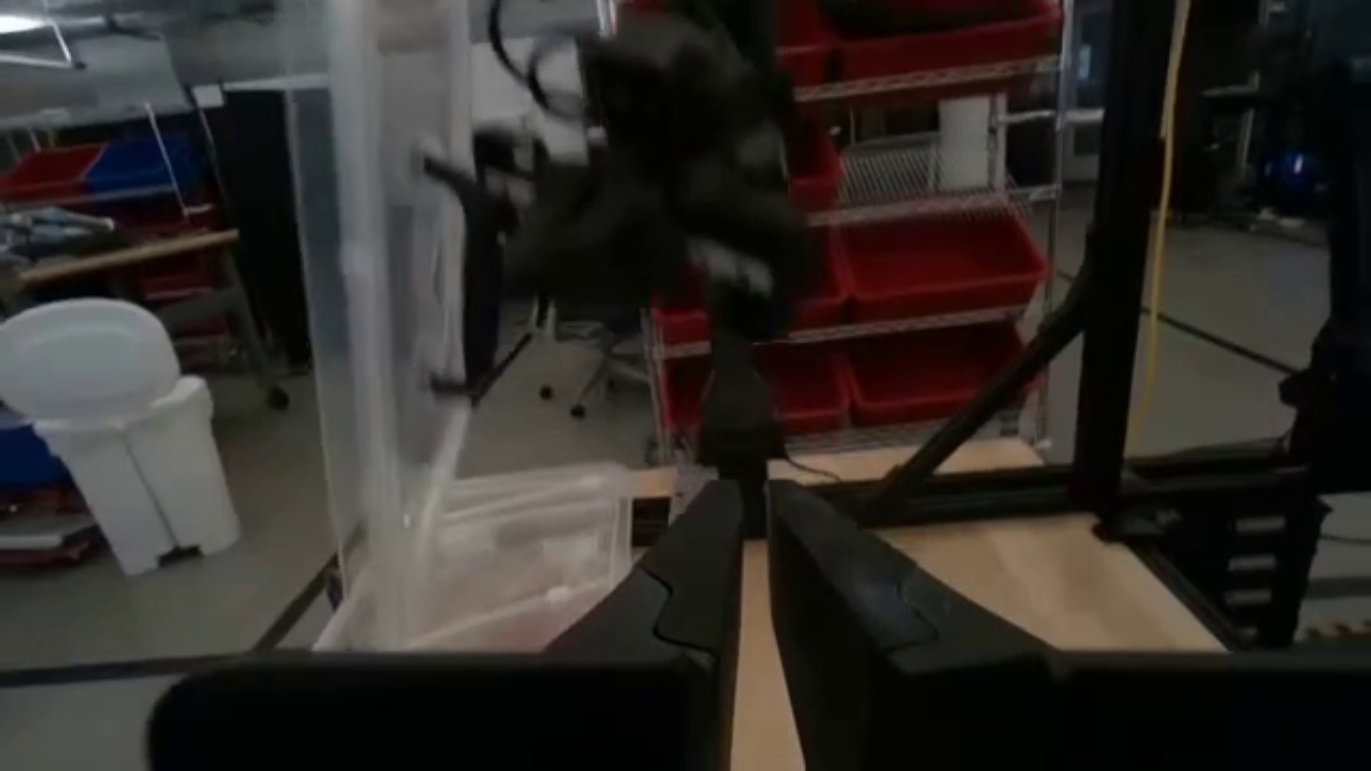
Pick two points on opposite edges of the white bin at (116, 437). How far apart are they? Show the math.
True size ~ 94.9 cm
Edge pixels: (44, 304), (217, 552)
Size in pixels = sqrt((217 - 44)**2 + (552 - 304)**2) = 302 px
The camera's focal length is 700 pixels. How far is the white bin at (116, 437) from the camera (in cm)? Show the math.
Depth = focal length * true size / size in pixels = 700 * 94.9 / 302 = 220.0 cm
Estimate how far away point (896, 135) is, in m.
2.184
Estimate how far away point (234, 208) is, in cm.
381.8
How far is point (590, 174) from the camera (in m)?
0.328
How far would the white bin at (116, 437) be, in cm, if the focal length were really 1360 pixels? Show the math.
Depth = focal length * true size / size in pixels = 1360 * 94.9 / 302 = 427.4 cm
